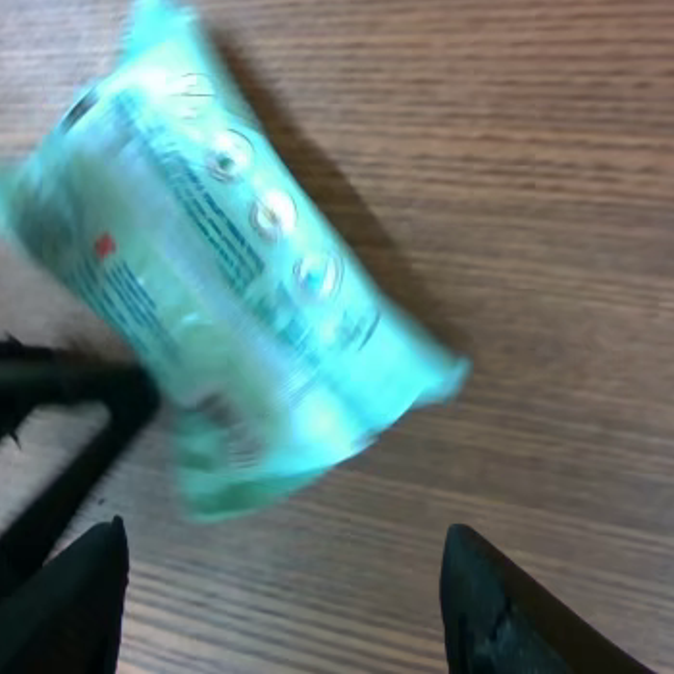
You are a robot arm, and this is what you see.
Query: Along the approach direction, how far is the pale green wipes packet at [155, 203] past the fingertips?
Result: 9.1 cm
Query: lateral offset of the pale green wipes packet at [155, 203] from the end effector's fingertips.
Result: left 3.4 cm
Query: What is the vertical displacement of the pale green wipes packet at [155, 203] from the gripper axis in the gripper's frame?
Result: up 3.2 cm
